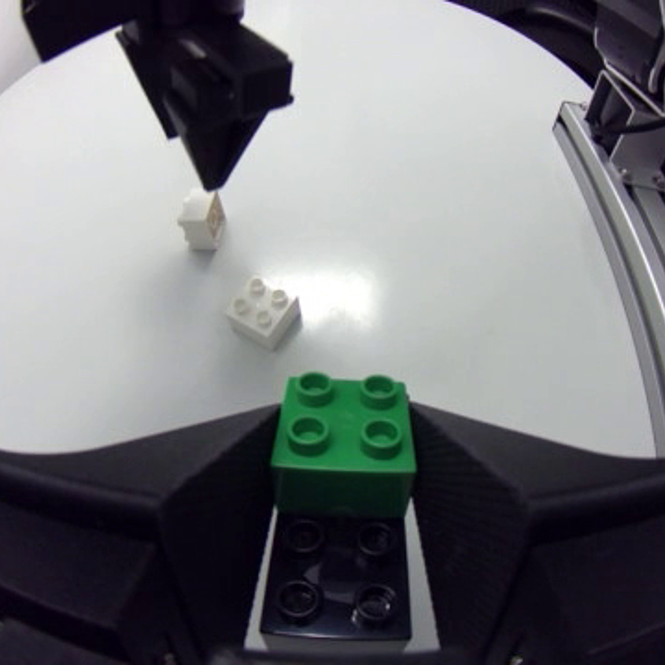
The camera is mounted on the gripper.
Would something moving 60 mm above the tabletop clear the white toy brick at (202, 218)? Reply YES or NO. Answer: YES
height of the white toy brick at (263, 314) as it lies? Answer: 22 mm
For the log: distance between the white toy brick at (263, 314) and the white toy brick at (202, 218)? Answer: 79 mm
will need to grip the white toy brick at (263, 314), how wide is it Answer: 35 mm
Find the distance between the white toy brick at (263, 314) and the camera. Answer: 233 mm
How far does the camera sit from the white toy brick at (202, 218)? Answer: 257 mm
